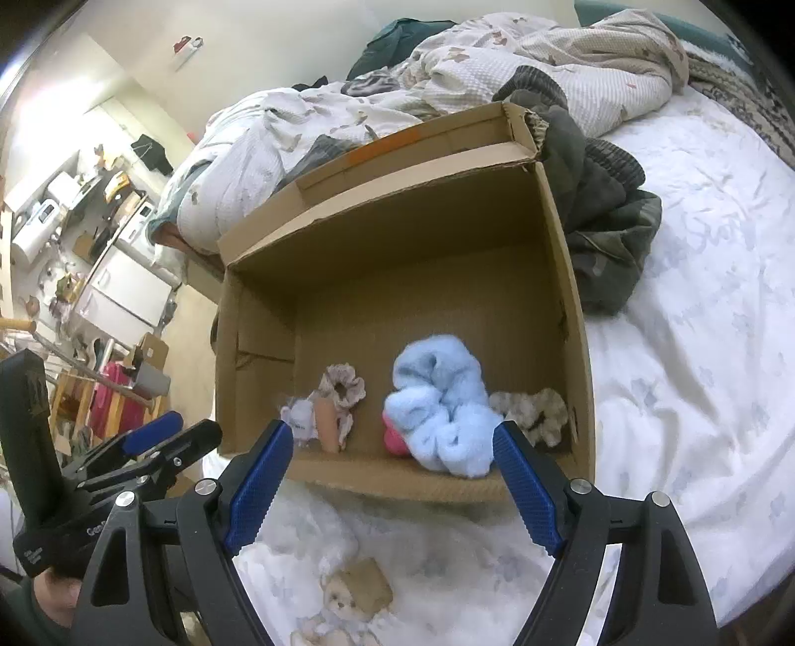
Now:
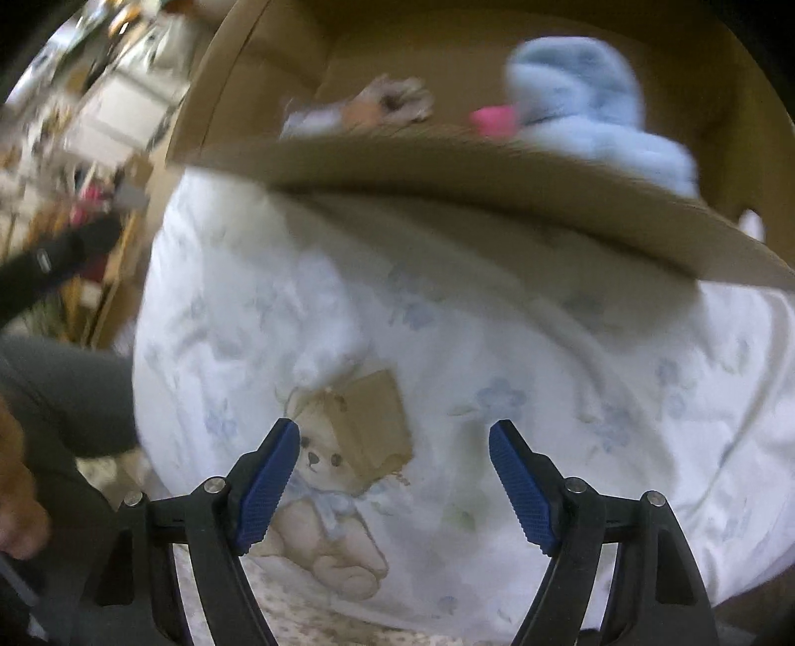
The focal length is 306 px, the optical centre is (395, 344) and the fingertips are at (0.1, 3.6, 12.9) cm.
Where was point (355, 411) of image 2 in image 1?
[357, 578]
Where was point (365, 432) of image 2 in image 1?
[364, 587]
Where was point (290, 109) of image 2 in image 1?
[280, 405]
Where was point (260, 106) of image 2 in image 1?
[260, 399]
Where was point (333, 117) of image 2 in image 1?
[308, 410]
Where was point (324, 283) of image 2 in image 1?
[328, 517]
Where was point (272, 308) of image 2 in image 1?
[301, 528]
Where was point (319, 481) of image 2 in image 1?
[345, 616]
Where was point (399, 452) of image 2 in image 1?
[384, 597]
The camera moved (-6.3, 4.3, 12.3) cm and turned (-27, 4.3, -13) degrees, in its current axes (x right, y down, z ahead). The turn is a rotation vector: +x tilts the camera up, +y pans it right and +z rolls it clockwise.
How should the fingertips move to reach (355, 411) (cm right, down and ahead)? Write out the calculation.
In image 1: (357, 578)
Lens distortion: too large to triangulate
Estimated depth ≈ 14.8 cm
Right of the camera = (x - centre x) · depth / focal length = (355 - 395) · 14.8 / 306 = -1.9 cm
Down from the camera = (y - centre y) · depth / focal length = (411 - 344) · 14.8 / 306 = 3.2 cm
Offset = (right, down, depth) - fingertips = (-1.9, 3.2, 14.8) - (0.1, 3.6, 12.9) = (-2.0, -0.4, 1.9) cm
Would closing now pinch that exact spot? no
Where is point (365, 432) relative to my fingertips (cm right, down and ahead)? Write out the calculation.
In image 1: (364, 587)
Lens distortion: too large to triangulate
Estimated depth ≈ 14.5 cm
Right of the camera = (x - centre x) · depth / focal length = (365 - 395) · 14.5 / 306 = -1.4 cm
Down from the camera = (y - centre y) · depth / focal length = (432 - 344) · 14.5 / 306 = 4.2 cm
Offset = (right, down, depth) - fingertips = (-1.4, 4.2, 14.5) - (0.1, 3.6, 12.9) = (-1.5, 0.6, 1.6) cm
Would closing now pinch that exact spot? maybe
